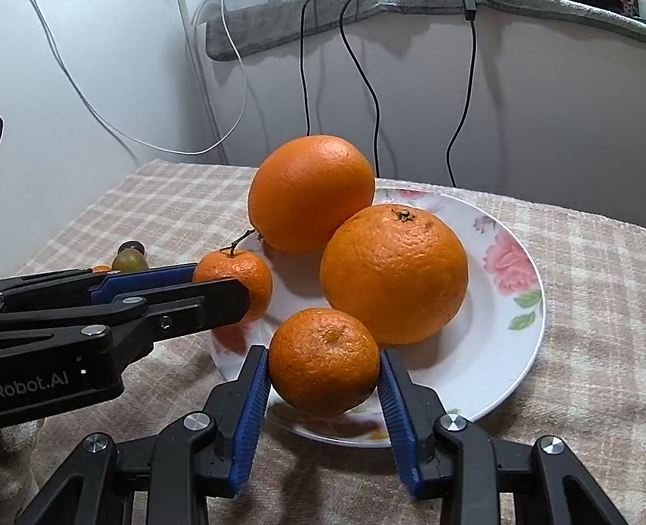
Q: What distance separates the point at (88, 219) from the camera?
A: 0.367 m.
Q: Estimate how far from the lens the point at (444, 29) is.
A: 0.334 m.
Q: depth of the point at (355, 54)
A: 0.410 m.
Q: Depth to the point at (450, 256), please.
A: 0.145 m.
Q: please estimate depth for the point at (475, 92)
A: 0.373 m.
